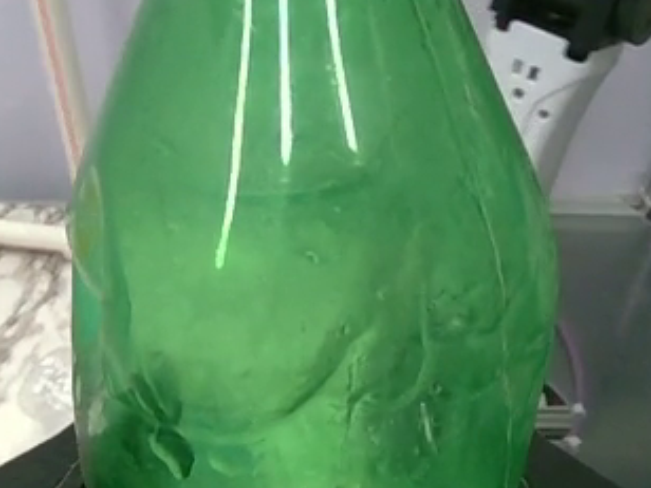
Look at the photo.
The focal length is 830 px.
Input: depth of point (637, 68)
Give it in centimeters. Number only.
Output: 77.5
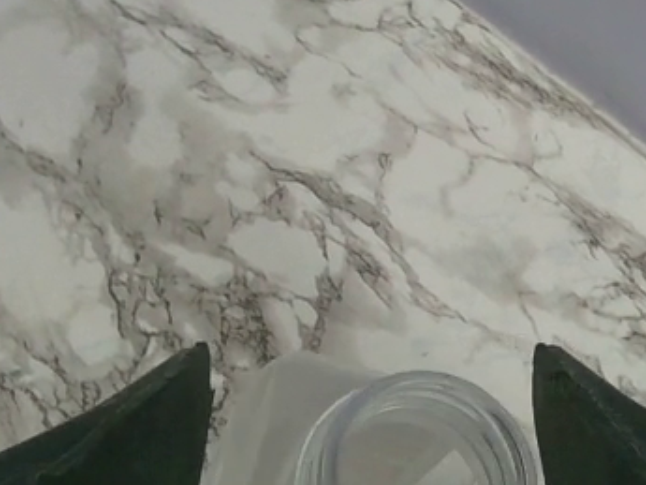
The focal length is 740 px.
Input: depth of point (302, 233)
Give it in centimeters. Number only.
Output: 41.4
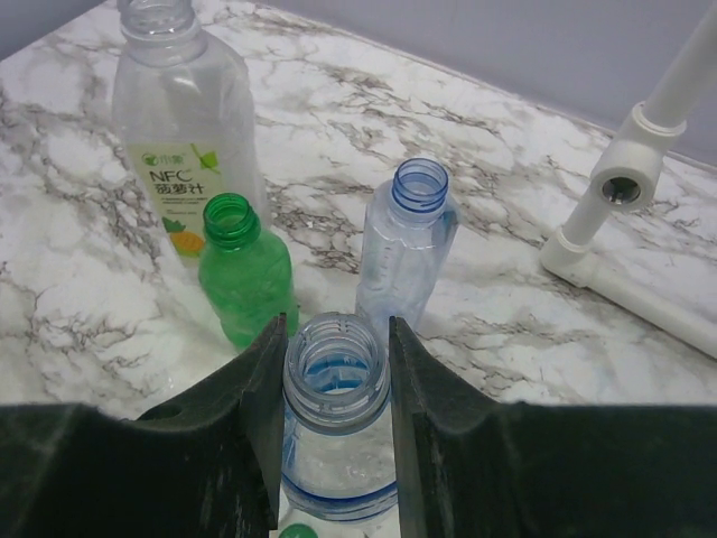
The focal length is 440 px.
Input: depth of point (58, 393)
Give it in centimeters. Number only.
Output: 33.7
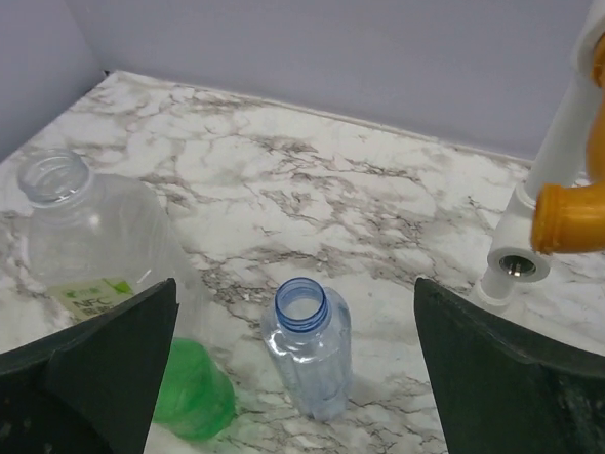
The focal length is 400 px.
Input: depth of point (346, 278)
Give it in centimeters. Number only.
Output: 43.3
